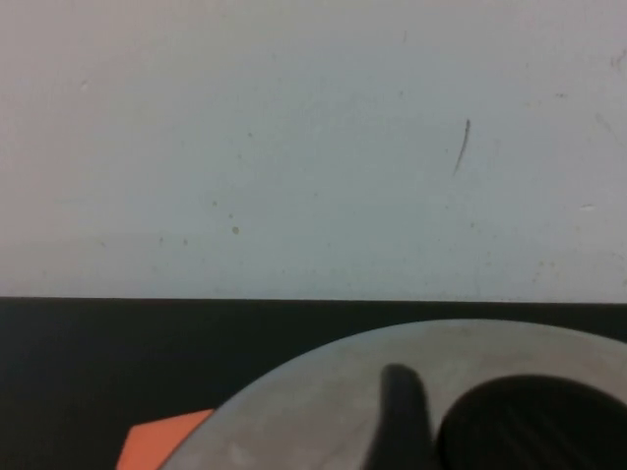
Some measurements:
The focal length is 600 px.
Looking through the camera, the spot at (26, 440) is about 300 mm away.
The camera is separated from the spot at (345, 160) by 323 mm.
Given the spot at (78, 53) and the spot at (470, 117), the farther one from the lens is the spot at (78, 53).
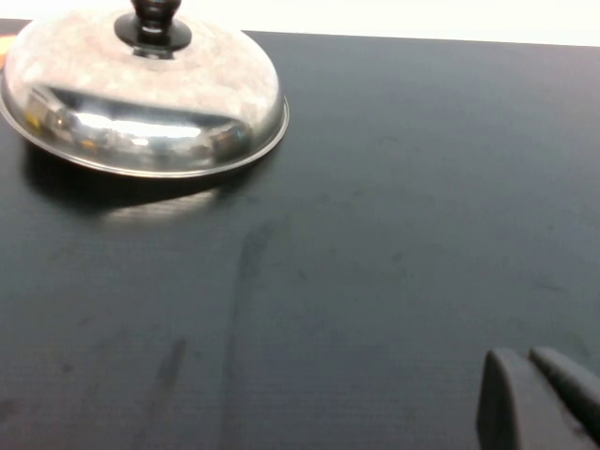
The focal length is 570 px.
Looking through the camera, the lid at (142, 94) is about 388 mm away.
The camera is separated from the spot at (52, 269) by 330 mm.
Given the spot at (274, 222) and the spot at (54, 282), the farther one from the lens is the spot at (274, 222).
